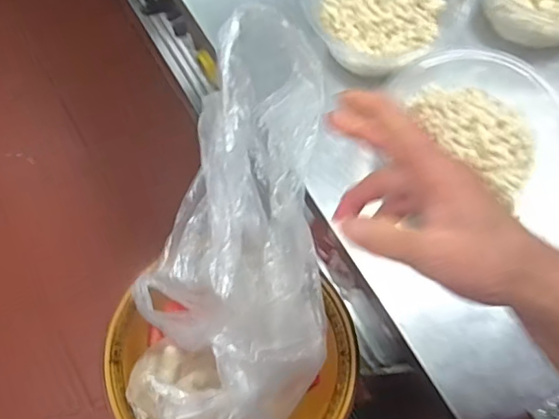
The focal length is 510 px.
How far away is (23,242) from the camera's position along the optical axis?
137.2 cm

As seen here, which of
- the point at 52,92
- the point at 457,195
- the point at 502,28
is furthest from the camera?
the point at 52,92

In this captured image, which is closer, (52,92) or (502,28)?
(502,28)

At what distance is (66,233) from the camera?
1429mm

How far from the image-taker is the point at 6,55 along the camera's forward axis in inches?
58.43

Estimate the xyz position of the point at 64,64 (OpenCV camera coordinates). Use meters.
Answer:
(-0.651, -0.429, 1.521)

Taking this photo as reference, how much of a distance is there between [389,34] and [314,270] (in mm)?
338

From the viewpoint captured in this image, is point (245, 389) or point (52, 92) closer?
point (245, 389)

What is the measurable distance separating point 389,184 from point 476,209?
62 millimetres

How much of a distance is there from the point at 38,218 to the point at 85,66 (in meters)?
0.487

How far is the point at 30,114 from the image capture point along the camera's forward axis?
1.453m

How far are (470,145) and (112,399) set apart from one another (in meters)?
0.398

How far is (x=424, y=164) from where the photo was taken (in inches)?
10.63

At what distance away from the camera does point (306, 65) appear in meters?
0.308

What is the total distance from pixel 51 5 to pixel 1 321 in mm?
968

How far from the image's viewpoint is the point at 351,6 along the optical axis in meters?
0.569

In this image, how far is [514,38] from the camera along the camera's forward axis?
58.3cm

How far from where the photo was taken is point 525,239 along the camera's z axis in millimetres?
270

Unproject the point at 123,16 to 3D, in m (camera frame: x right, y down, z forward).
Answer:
(-0.487, -0.591, 1.593)

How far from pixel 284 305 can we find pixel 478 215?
113 millimetres

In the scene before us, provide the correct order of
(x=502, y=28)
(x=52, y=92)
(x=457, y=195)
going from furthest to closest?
(x=52, y=92), (x=502, y=28), (x=457, y=195)

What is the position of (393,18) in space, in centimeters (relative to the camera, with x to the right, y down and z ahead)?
(11.5, -19.4, 55.7)

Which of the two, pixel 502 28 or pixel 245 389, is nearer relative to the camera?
pixel 245 389
